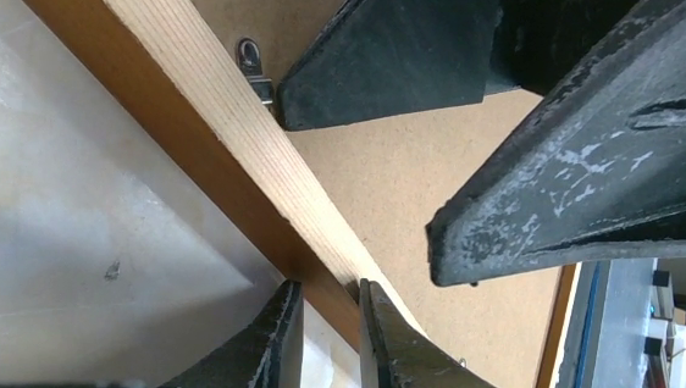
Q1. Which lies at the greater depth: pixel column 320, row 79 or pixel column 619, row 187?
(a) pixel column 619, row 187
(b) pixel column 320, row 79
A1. (b) pixel column 320, row 79

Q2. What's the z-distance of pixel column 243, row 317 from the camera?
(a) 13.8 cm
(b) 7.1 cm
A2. (a) 13.8 cm

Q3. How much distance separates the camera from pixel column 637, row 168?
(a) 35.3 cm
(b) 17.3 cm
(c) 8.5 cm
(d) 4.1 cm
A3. (c) 8.5 cm

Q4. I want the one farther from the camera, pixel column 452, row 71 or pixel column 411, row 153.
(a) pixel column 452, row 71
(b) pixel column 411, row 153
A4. (b) pixel column 411, row 153

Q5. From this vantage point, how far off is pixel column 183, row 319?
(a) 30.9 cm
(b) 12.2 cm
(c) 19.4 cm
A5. (b) 12.2 cm

